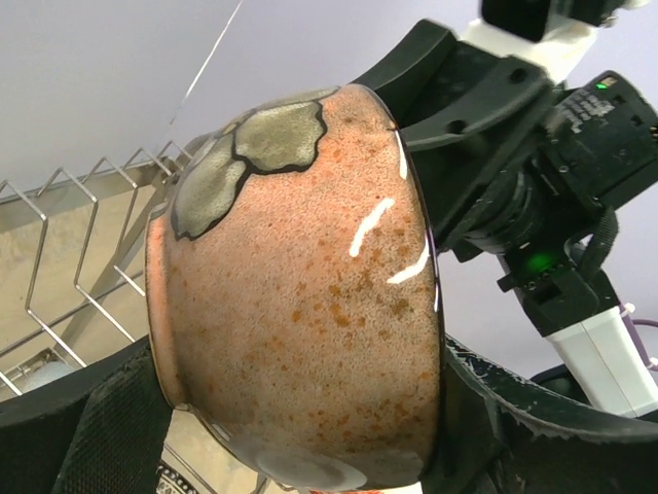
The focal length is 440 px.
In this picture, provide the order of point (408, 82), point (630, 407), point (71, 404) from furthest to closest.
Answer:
point (630, 407), point (408, 82), point (71, 404)

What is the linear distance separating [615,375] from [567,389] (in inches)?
2.39

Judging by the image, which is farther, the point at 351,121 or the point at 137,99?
the point at 137,99

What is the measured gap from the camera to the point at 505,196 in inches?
9.23

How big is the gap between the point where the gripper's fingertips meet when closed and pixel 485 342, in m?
0.775

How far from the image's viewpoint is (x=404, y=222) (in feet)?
0.301

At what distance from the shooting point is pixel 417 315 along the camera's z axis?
0.302ft

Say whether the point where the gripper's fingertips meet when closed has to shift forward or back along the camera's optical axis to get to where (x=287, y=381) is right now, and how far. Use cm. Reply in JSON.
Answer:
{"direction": "back", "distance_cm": 5.4}

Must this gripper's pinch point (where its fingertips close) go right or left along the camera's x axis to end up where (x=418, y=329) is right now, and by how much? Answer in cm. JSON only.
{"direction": "right", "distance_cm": 2.8}

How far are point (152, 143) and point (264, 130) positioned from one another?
2.840 feet

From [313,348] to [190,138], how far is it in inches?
33.88

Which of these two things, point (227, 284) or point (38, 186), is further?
point (38, 186)

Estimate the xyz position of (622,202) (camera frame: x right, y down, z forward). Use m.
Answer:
(0.171, -0.026, 0.257)

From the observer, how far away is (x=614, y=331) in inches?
12.86

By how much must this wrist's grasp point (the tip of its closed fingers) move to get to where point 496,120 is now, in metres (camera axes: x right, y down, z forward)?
(0.074, -0.075, 0.022)

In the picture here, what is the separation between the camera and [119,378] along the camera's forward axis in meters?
0.100

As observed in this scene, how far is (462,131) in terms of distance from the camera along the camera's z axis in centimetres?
17.2

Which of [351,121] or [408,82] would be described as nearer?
[351,121]

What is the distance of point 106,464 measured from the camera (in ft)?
0.309

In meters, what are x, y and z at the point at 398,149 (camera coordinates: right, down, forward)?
(0.015, -0.021, 0.098)

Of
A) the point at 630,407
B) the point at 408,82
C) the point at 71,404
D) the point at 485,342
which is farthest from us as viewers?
the point at 485,342

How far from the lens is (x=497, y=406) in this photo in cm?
8.2

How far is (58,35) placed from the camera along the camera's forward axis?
19.50 inches

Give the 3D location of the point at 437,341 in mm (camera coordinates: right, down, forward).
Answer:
(23, 20, 95)

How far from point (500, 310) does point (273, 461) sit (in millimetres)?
779

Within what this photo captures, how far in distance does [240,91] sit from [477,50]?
0.675 metres

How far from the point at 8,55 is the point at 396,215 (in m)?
0.548
